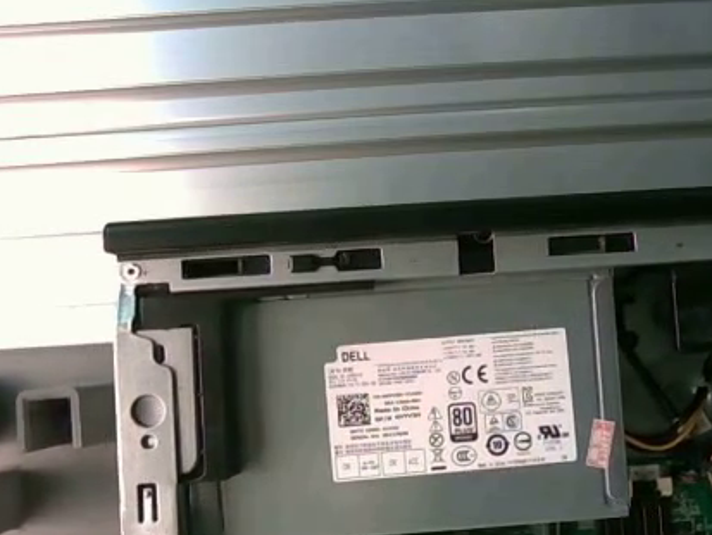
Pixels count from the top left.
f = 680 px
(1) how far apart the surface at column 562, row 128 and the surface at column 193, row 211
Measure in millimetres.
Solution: 211 mm
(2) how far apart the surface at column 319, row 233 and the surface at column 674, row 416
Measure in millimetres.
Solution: 240 mm
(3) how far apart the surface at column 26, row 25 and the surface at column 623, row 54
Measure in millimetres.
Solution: 336 mm
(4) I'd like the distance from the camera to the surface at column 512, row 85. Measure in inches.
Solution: 15.2 in
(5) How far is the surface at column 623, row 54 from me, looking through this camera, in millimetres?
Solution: 383 mm
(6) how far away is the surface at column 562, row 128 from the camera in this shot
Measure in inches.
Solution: 15.0 in
